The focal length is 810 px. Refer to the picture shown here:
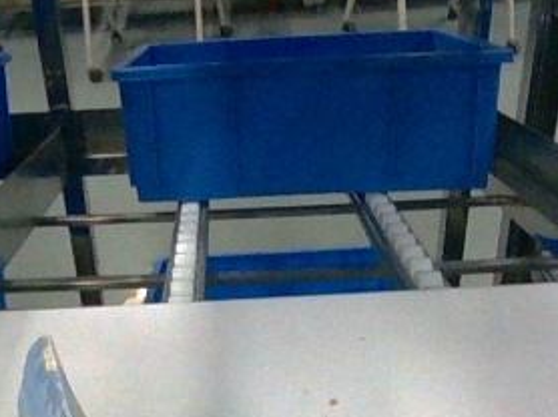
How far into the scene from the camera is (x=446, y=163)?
103.7 centimetres

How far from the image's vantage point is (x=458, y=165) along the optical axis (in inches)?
40.97

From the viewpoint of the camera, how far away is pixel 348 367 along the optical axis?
52.5 cm

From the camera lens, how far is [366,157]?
1023 millimetres

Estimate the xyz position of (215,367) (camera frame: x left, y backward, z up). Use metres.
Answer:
(0.042, -0.528, -0.105)

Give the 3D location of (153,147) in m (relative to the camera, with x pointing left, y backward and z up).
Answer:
(0.157, -0.994, 0.076)

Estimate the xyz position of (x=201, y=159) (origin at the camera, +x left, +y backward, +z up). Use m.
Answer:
(0.098, -1.005, 0.061)

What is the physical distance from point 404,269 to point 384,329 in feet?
0.846

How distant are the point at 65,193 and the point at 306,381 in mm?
884

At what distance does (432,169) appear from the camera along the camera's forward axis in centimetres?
103.9

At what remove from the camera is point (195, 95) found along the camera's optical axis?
0.971 meters

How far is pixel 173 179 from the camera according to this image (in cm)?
101.2

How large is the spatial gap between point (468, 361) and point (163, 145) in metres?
0.561

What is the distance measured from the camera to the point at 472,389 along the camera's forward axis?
19.98 inches

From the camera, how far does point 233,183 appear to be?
40.19 inches
